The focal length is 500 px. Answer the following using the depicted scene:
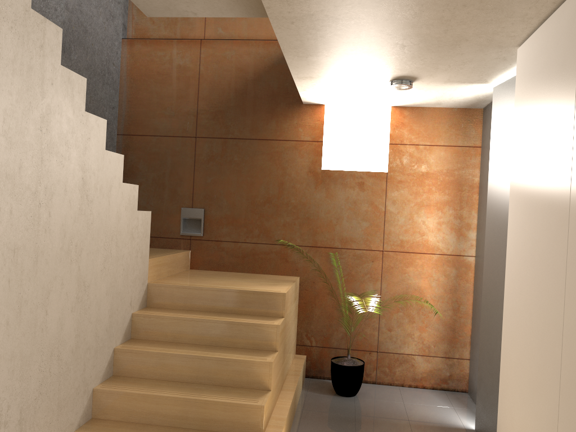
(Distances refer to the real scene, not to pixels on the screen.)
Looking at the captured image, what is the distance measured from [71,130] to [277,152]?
89.6 inches

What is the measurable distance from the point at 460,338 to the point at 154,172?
3208 millimetres

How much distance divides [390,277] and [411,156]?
1.11 meters

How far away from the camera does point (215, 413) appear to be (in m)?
2.91

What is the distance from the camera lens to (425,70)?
3404 millimetres

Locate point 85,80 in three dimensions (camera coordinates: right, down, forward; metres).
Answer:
(-1.11, -0.75, 2.74)

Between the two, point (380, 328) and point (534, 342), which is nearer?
point (534, 342)

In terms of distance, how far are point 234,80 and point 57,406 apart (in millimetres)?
3162

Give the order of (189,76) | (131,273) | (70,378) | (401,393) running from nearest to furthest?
(70,378)
(131,273)
(401,393)
(189,76)

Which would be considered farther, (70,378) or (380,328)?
(380,328)

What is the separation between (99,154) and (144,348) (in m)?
1.29

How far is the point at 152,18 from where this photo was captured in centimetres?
490

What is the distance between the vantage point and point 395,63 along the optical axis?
3292mm

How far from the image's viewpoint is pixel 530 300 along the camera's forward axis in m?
2.45

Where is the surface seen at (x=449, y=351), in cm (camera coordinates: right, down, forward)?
(144, 121, 445)

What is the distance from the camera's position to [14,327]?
2.26m

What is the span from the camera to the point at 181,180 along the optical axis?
4.76 metres

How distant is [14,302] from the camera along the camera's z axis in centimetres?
225

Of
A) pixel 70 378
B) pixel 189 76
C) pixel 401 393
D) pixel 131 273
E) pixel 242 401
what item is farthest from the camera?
pixel 189 76

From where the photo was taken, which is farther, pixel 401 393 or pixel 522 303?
pixel 401 393

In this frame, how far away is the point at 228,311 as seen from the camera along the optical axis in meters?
3.67

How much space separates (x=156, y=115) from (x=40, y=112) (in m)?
2.47

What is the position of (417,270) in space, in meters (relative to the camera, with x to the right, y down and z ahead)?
(1.16, 0.49, 4.49)
